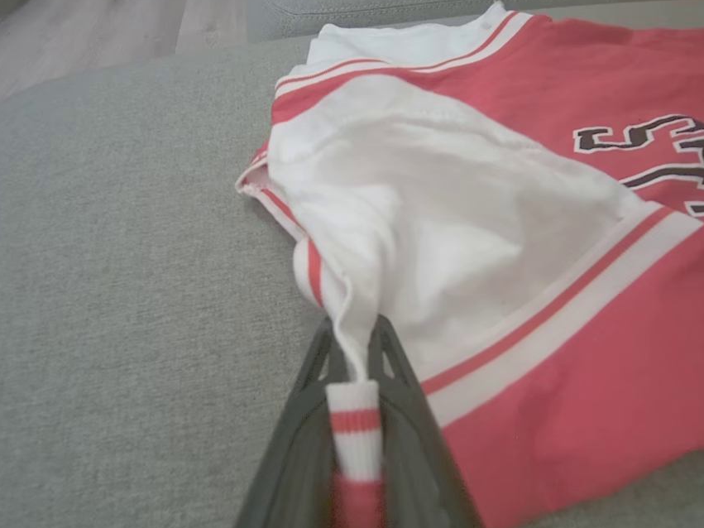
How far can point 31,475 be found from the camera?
117 mm

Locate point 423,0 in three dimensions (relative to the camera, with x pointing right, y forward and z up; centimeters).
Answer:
(8.1, 46.7, 29.5)

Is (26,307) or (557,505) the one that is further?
(26,307)

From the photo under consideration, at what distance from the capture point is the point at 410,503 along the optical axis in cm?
5.9

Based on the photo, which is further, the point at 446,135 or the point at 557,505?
the point at 446,135

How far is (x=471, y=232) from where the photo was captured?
0.133 meters

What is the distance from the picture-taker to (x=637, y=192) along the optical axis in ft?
0.543

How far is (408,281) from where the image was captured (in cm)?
12.5

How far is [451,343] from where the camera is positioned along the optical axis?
12.3cm

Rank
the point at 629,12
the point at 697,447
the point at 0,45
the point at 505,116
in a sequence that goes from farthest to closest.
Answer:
the point at 0,45 → the point at 629,12 → the point at 505,116 → the point at 697,447

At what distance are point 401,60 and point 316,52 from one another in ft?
0.193

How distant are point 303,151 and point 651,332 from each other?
0.129 m

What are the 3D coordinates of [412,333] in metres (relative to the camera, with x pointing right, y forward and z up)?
(0.018, 0.121, -0.021)

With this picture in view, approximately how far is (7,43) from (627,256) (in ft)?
6.184

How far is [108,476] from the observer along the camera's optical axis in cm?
11.6

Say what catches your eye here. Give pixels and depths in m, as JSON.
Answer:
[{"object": "garment", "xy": [652, 224], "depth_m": 0.133}, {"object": "striped hem", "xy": [354, 423], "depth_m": 0.071}]

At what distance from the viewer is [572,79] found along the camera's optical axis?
222 millimetres

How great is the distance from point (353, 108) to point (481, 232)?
0.062 meters
